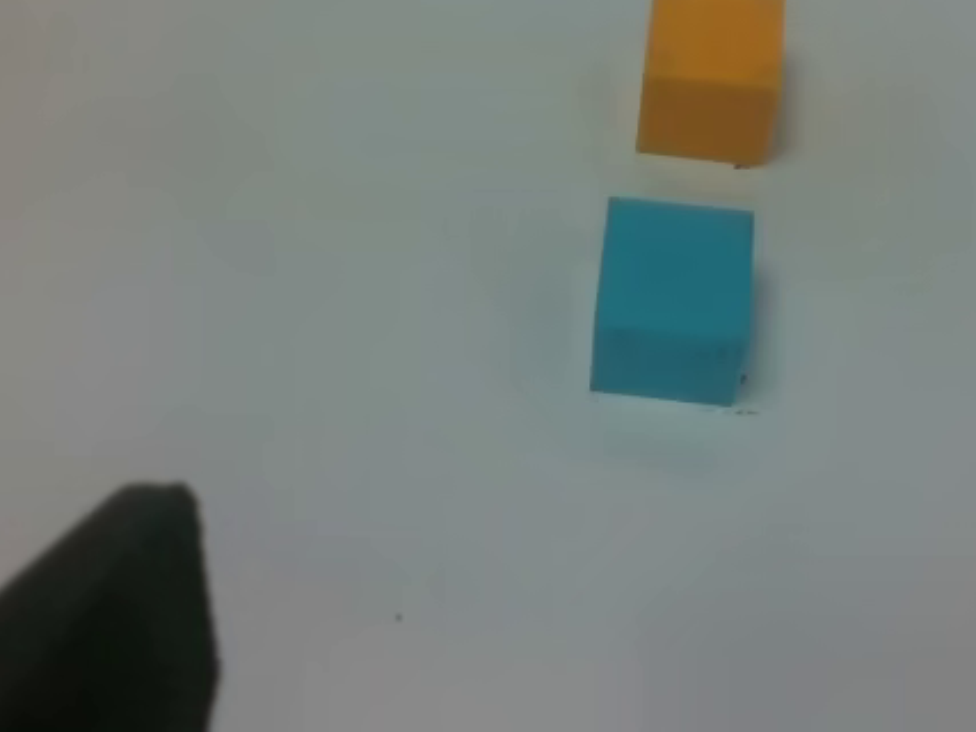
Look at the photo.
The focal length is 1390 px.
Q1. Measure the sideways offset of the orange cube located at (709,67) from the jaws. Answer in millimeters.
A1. right 47 mm

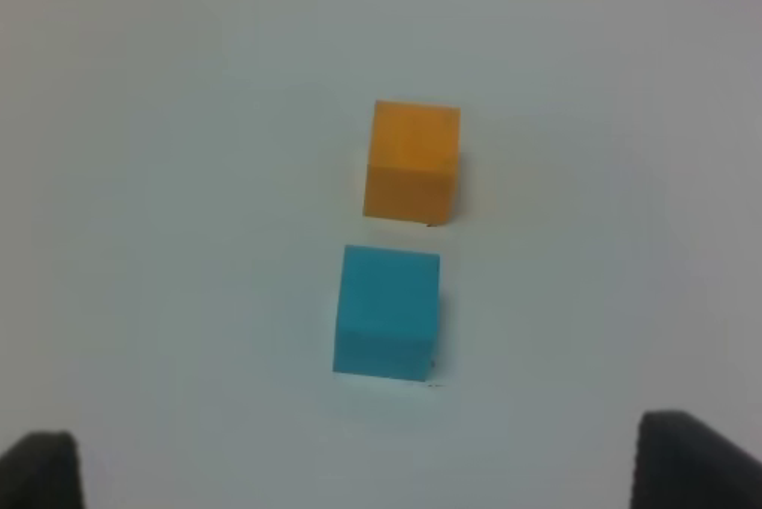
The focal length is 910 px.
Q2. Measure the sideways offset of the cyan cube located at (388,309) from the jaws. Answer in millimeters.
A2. right 32 mm

